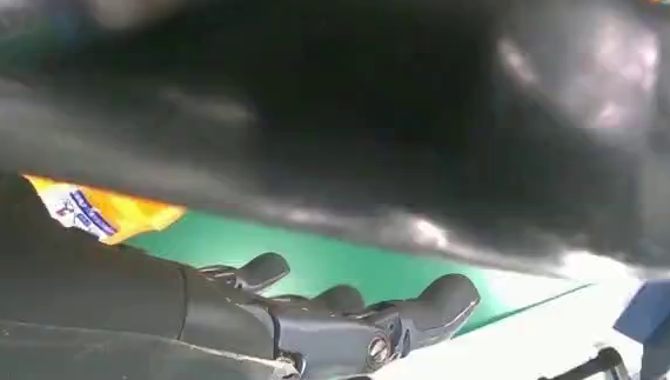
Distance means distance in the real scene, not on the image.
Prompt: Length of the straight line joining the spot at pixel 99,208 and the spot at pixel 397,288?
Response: Somewhere around 0.404 meters.

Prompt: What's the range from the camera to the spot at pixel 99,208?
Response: Around 0.328 meters.

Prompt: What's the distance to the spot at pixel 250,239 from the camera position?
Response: Estimated at 0.487 meters.

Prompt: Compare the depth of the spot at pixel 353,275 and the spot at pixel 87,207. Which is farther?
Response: The spot at pixel 353,275, by depth.

